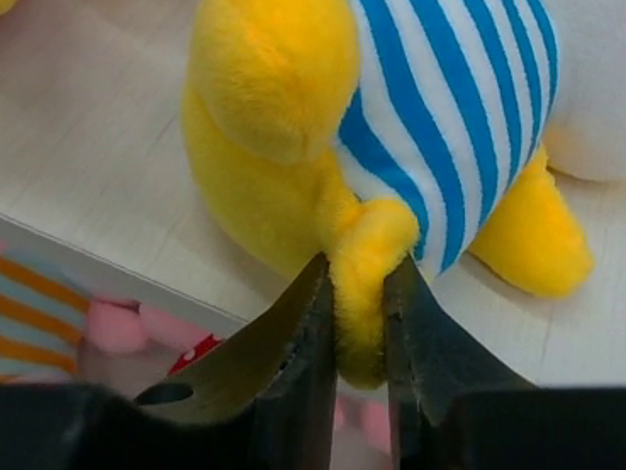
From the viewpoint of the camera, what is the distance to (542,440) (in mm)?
33

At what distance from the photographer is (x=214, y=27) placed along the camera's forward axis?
0.395 feet

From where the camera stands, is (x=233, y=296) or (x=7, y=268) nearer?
(x=233, y=296)

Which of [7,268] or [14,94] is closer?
[14,94]

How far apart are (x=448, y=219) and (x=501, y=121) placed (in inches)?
1.01

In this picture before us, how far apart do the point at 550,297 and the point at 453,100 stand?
2.99 inches

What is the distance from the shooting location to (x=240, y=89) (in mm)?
119

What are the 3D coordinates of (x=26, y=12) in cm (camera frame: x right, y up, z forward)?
(-8.6, 6.7, 20.5)

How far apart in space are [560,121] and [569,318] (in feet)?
0.19

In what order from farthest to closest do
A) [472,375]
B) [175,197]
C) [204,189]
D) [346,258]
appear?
[175,197] > [204,189] > [346,258] > [472,375]

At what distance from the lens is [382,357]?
0.412 ft

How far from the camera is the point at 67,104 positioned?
0.19 m

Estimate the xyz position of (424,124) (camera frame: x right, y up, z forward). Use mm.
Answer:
(23, 23, 135)

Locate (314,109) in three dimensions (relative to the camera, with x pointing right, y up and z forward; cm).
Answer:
(0.0, 2.2, 11.9)

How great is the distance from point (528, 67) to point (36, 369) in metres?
0.32

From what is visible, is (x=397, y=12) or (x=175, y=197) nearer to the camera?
(x=397, y=12)

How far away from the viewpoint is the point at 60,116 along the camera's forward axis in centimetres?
19.0

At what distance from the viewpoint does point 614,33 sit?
0.17m

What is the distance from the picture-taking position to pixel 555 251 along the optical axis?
175mm

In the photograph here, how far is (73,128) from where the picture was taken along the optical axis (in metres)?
0.19

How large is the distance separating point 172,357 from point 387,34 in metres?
0.33

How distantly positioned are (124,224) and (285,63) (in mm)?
80

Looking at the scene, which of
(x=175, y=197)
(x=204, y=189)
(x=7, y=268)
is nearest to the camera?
(x=204, y=189)
